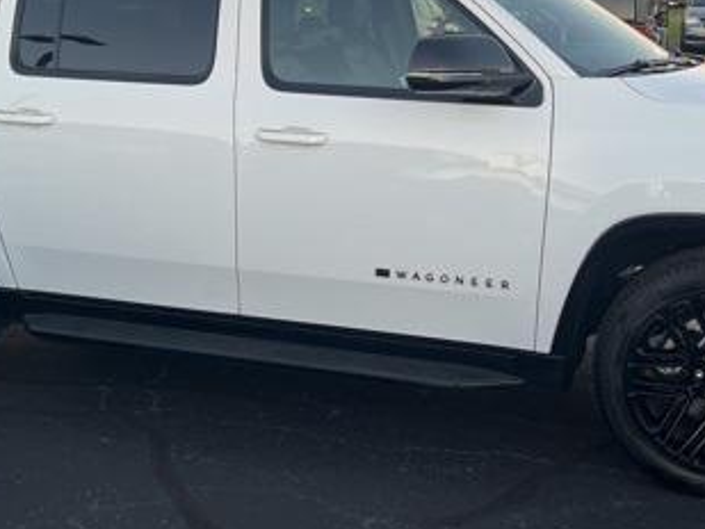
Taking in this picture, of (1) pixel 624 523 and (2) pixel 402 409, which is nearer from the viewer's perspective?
(1) pixel 624 523

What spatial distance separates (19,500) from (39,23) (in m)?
1.83

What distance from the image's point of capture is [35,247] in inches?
179

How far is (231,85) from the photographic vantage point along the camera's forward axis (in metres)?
4.07

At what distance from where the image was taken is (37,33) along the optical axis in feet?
14.5

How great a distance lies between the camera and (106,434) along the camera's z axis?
4520mm

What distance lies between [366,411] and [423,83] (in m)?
1.61

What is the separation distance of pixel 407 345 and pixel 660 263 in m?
0.92

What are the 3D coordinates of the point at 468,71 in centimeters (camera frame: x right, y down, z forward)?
(37, -61, 355)

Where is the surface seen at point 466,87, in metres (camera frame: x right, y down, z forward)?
(0.37, -0.58, 3.64)

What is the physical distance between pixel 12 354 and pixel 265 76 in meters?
2.28

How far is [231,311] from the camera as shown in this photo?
4.26m

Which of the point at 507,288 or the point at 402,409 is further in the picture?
the point at 402,409

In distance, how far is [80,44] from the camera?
4366mm

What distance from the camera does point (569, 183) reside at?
12.0 ft

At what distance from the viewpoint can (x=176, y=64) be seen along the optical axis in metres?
4.19

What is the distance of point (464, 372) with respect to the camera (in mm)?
3926

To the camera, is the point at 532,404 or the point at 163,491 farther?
the point at 532,404

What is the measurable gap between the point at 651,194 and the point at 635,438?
0.87 meters

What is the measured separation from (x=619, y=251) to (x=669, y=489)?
33.7 inches

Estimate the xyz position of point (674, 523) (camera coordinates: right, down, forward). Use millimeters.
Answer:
(1039, 832, 3697)
